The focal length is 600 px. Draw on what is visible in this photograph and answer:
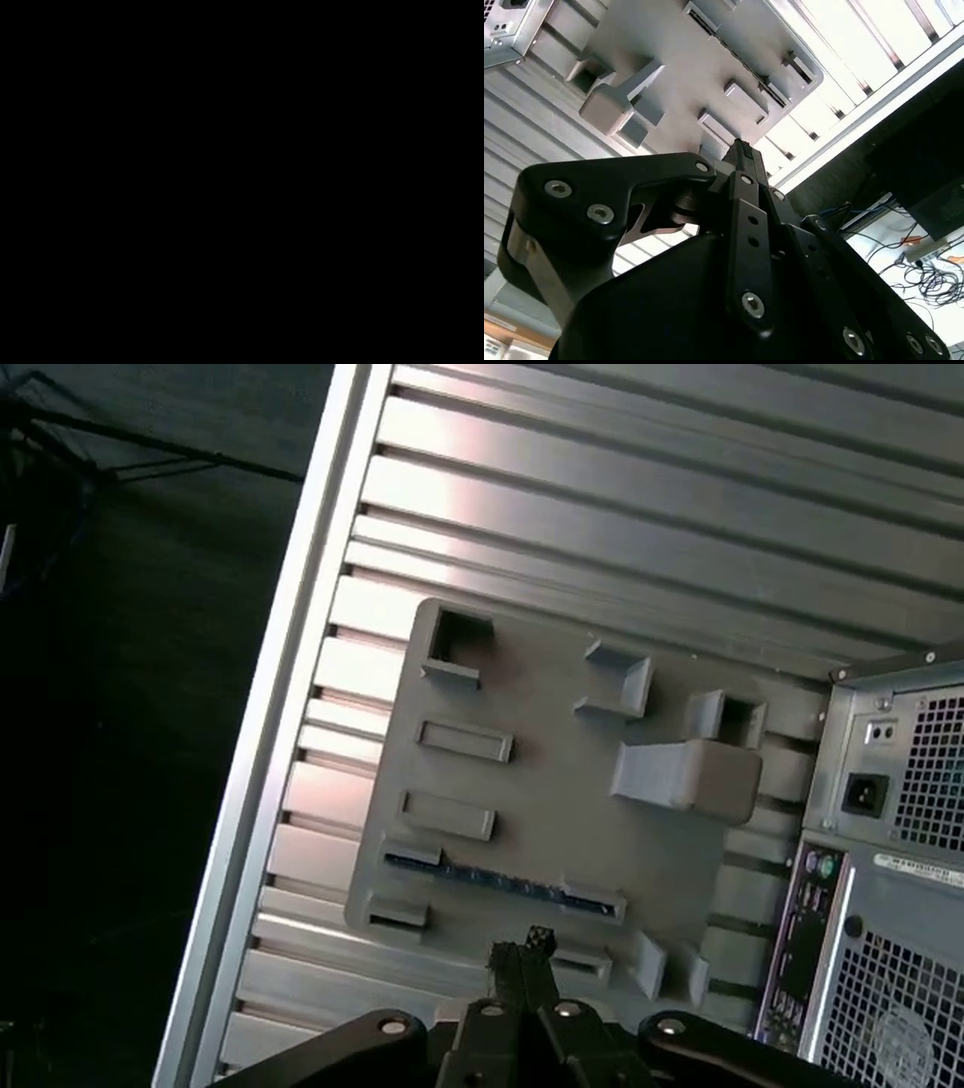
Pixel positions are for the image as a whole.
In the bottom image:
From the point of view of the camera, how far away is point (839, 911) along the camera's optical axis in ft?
1.019

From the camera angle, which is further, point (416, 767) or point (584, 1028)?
point (416, 767)

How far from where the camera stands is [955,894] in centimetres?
24.5

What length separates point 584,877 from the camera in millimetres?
364

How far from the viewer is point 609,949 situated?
0.363 m

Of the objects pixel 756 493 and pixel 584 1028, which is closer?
pixel 584 1028

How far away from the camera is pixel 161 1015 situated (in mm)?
1183

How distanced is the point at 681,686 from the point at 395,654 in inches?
7.05

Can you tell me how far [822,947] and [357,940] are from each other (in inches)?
10.43

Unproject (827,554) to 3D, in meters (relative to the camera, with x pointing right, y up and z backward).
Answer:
(0.223, 0.115, -0.379)

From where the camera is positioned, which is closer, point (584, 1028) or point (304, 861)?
point (584, 1028)

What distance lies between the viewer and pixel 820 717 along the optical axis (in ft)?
1.219

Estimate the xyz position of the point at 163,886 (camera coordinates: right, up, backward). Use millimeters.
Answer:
(-633, -305, -1185)

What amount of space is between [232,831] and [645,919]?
0.852 ft

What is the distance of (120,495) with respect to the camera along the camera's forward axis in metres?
1.216

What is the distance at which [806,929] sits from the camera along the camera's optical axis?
33.6 cm

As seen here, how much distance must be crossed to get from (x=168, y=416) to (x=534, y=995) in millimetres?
1461
